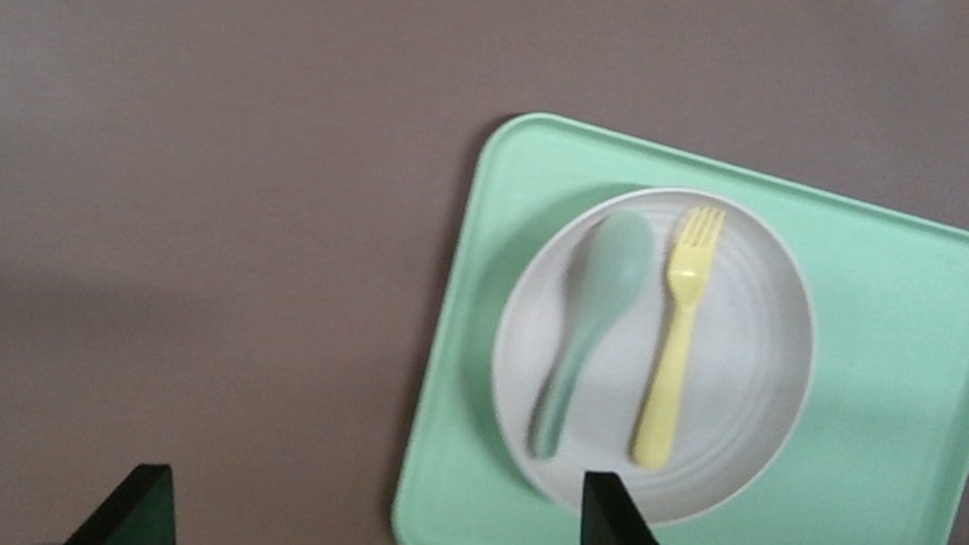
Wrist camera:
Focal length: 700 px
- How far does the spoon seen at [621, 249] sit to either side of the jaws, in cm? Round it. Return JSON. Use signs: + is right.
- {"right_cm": 12}
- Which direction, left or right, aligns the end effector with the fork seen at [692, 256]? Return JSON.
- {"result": "right"}
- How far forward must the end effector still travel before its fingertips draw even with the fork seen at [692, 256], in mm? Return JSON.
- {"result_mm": 236}
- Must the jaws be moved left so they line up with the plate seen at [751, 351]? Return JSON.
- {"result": false}
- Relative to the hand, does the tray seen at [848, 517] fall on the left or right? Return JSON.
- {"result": "right"}
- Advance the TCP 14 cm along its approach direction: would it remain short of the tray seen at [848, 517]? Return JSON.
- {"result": true}
